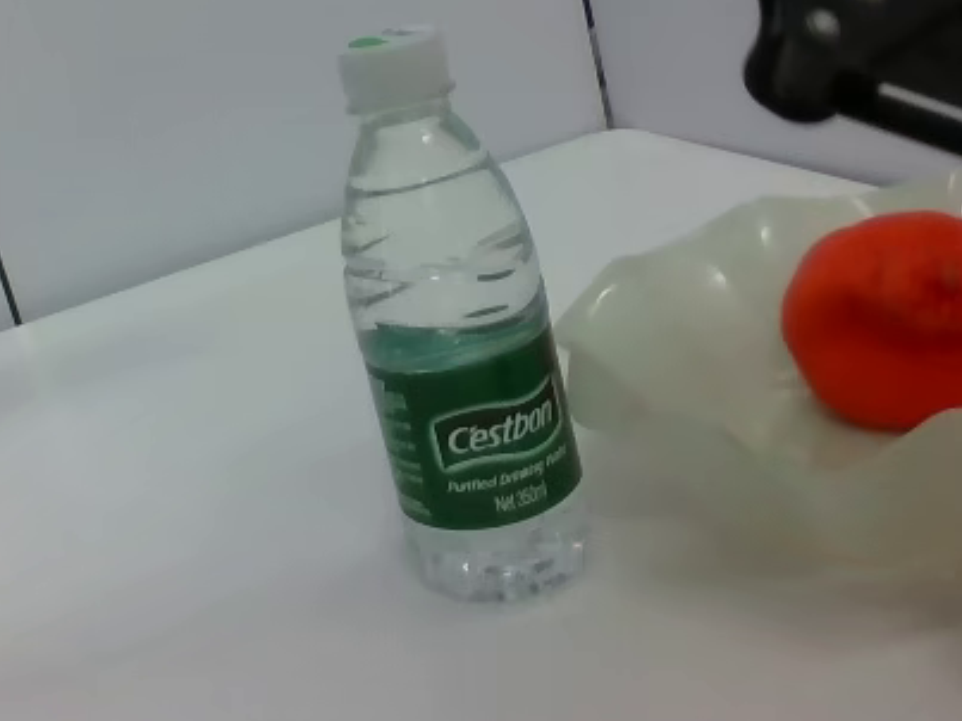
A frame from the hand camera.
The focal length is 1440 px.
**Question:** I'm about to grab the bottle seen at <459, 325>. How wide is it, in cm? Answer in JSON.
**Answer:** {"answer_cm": 6}

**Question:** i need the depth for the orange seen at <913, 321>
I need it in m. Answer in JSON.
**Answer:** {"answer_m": 0.46}

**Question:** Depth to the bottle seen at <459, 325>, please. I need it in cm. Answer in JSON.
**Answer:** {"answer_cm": 43}

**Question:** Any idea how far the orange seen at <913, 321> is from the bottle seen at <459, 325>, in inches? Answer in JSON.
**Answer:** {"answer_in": 6}

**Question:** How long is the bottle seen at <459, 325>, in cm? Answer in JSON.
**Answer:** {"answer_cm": 18}

